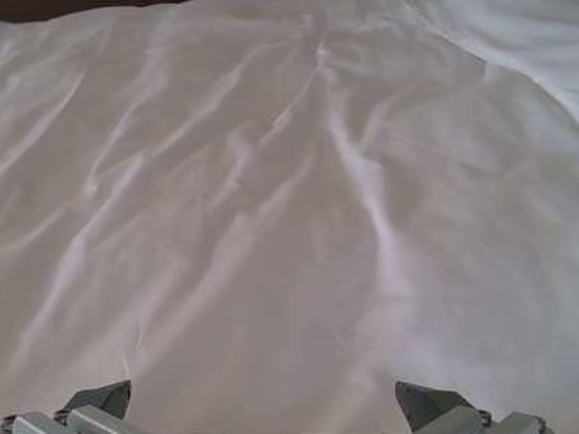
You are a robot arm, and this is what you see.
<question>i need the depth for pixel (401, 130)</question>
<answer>Around 62.8 cm</answer>
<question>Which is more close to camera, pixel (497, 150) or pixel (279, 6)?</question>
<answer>Pixel (497, 150)</answer>
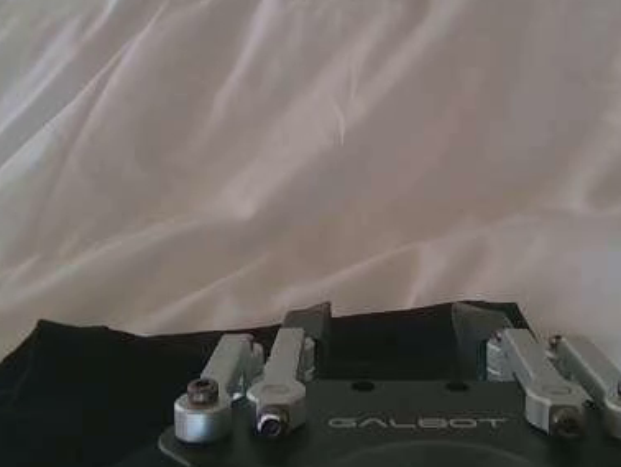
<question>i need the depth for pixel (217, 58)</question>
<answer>Around 45.1 cm</answer>
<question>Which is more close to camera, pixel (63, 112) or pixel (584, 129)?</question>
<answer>Pixel (584, 129)</answer>
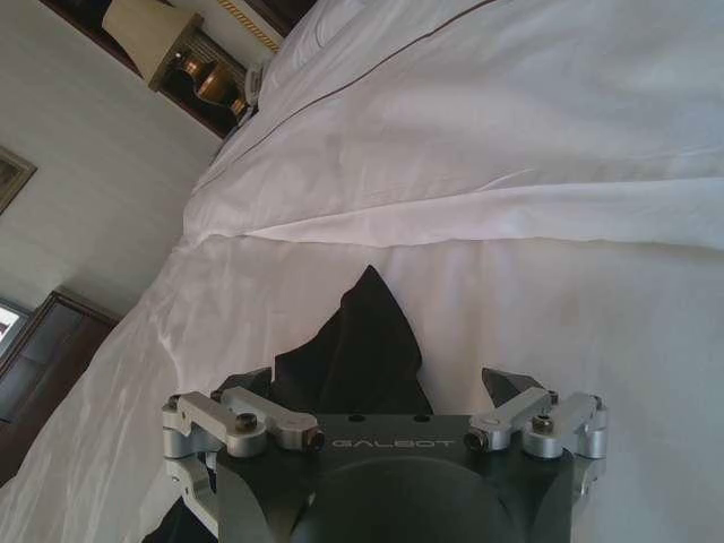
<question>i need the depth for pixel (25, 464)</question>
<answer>Around 122.4 cm</answer>
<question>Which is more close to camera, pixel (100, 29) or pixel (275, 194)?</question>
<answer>Pixel (275, 194)</answer>
